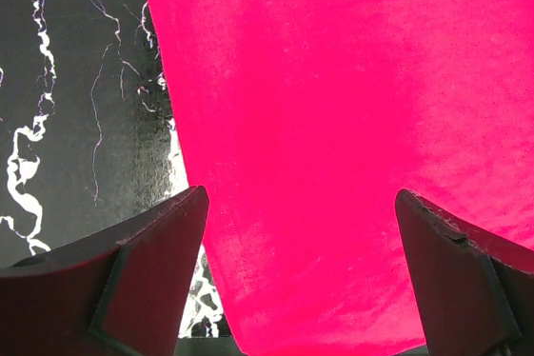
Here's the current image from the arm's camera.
In the approach direction, what's the distance between the fingertips and the cloth at pixel x=381, y=90 (cm)? Roughly is fine.
=> 17 centimeters
Give me the side offset to the cloth at pixel x=381, y=90, measured from the fingertips. Answer in cm. Roughly is fine.
=> 7 centimeters to the right
